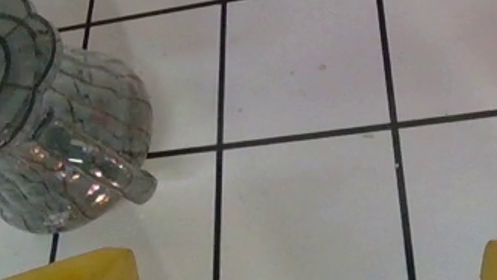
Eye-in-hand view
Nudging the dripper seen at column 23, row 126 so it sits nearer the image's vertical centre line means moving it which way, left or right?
right

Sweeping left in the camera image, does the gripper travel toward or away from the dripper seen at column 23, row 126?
toward

